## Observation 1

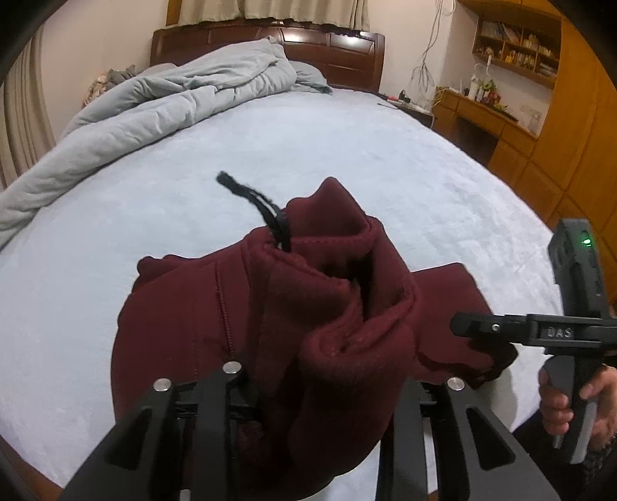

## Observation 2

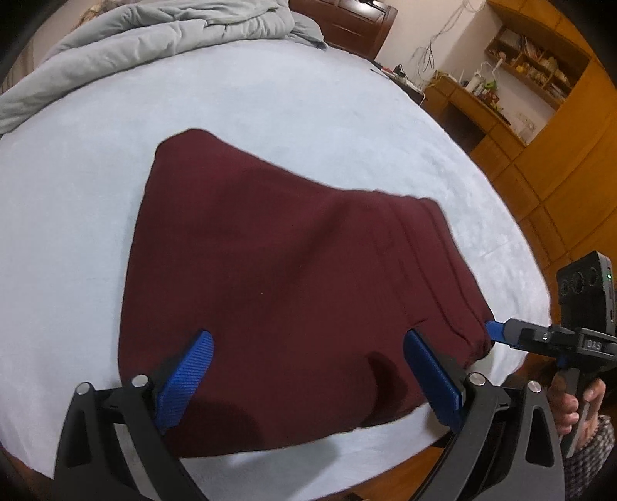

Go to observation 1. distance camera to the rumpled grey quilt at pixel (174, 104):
21.0 inches
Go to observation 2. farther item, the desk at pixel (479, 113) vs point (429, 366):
the desk at pixel (479, 113)
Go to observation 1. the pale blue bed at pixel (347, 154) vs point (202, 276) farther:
the pale blue bed at pixel (347, 154)
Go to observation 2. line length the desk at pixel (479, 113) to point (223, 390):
82.5 inches
